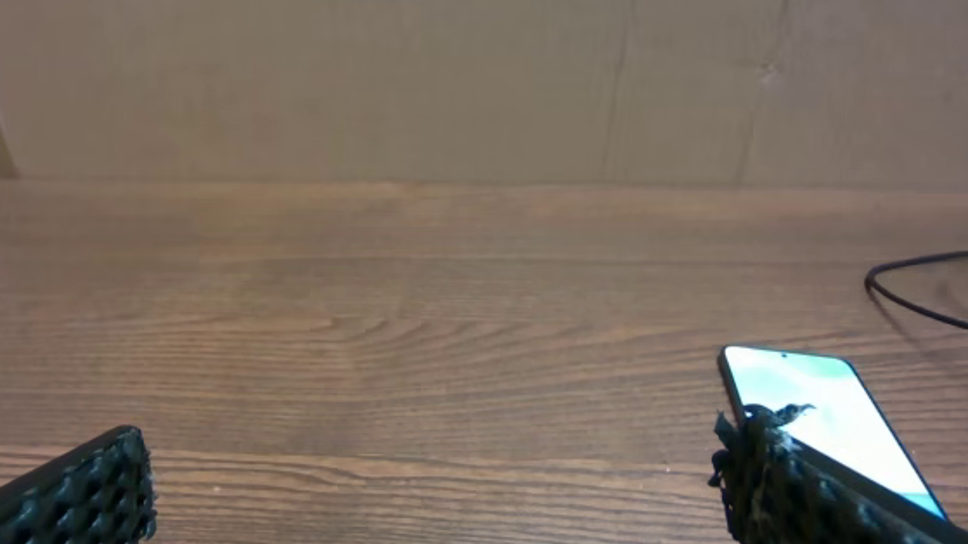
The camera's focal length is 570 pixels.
Teleop check — nudging the hand 0.3 m forward, would it still be short of the phone? (Y/N) Answer: N.
left or right of the jaws: the phone Answer: Right.
